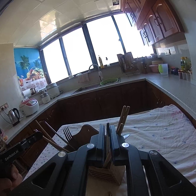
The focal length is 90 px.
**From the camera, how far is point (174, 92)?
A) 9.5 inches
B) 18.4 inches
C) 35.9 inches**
B)

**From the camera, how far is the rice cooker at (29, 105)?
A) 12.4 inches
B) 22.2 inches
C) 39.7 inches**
C)

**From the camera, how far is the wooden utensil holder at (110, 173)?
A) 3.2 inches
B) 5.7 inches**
B)

